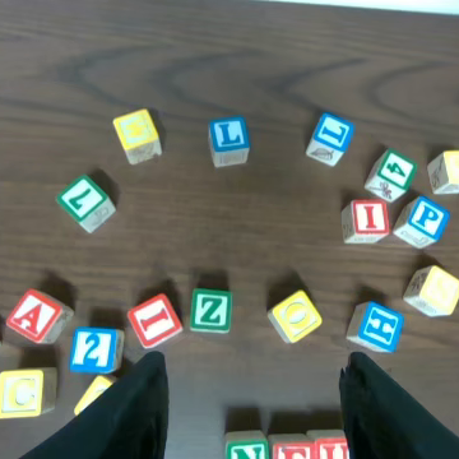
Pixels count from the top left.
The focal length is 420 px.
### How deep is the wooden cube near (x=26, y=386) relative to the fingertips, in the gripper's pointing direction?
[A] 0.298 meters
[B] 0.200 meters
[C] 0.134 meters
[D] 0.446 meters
[C]

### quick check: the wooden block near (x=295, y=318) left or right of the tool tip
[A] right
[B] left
[A]

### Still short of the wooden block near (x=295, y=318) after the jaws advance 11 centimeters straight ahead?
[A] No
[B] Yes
[B]

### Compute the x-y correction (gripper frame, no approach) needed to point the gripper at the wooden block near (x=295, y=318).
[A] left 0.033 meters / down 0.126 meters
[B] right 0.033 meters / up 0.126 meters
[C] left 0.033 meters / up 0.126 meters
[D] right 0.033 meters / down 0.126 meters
[D]

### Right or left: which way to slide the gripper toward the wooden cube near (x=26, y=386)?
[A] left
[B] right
[A]

